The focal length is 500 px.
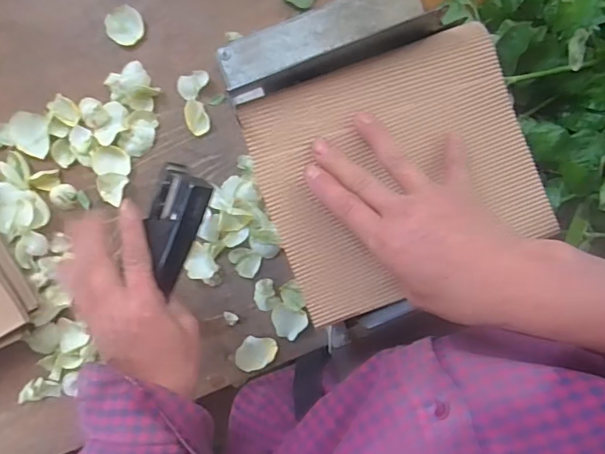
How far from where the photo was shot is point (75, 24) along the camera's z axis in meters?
0.520

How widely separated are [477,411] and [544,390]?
0.039 m

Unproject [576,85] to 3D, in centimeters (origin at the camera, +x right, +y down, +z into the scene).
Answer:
(23.4, -12.1, 41.9)

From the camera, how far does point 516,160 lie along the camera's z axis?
0.394 meters

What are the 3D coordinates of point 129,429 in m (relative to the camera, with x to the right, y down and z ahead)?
(-0.119, 0.140, 0.352)

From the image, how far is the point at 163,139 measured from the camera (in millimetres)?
535

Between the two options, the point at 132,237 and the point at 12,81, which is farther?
the point at 12,81

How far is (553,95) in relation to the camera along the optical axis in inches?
16.81

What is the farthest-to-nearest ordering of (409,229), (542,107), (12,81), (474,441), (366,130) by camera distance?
1. (12,81)
2. (542,107)
3. (366,130)
4. (409,229)
5. (474,441)

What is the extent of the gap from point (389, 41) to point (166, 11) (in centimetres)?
26.9

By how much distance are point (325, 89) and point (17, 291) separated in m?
0.369

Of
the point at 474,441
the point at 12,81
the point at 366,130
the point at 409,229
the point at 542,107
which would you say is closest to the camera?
the point at 474,441

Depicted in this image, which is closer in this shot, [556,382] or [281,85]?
[556,382]

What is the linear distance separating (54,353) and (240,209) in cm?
25.2

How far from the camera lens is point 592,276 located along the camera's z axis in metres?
0.281

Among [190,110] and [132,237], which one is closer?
[132,237]

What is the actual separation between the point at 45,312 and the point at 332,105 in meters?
0.377

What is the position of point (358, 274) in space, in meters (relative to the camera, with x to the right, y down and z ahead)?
(0.044, 0.037, 0.392)

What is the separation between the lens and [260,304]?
552mm

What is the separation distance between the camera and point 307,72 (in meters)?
0.384

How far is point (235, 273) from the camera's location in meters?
0.552

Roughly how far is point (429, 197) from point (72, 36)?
1.352ft

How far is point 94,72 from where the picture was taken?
0.530 meters
